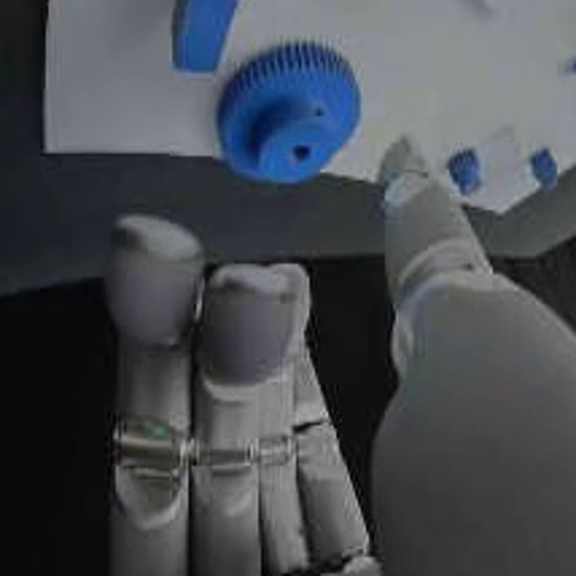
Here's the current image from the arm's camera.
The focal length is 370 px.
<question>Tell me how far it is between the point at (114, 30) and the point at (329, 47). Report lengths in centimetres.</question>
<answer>7.8</answer>
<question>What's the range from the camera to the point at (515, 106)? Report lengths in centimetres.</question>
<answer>18.4</answer>
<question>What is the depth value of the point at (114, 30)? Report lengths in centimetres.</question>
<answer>10.5</answer>
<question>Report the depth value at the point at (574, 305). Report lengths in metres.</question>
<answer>1.569</answer>
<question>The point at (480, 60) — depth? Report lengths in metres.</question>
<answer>0.150</answer>
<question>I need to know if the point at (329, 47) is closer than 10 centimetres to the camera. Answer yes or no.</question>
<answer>no</answer>
